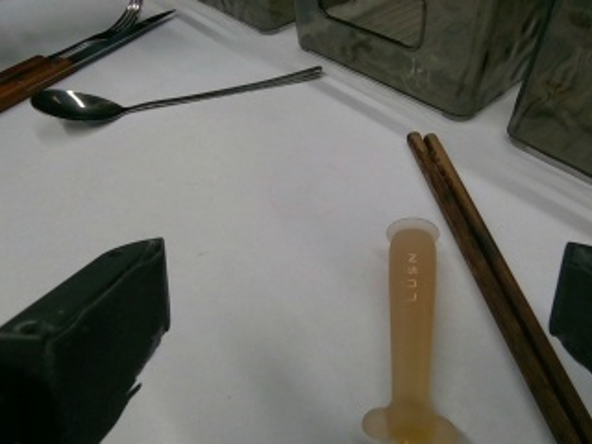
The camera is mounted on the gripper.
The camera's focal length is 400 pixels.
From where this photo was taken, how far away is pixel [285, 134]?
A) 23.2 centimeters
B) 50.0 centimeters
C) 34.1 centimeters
A) 23.2 centimeters
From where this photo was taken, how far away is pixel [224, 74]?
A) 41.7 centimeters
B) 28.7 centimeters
B) 28.7 centimeters
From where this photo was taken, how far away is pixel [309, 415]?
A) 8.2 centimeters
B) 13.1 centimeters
B) 13.1 centimeters
